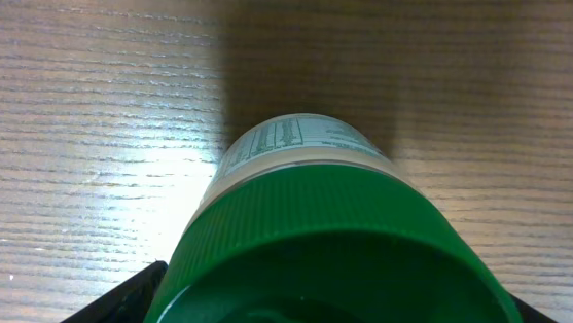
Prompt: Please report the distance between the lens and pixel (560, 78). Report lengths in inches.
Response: The depth is 4.8 inches.

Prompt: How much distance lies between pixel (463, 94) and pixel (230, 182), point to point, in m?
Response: My estimate is 0.095 meters.

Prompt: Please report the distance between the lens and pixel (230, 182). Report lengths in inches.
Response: 3.3 inches.

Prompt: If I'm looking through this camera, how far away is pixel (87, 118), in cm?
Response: 12.4 centimeters, roughly.

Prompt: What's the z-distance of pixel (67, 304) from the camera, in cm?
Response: About 14.7 centimeters from the camera.

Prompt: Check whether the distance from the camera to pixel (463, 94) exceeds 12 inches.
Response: Nope.

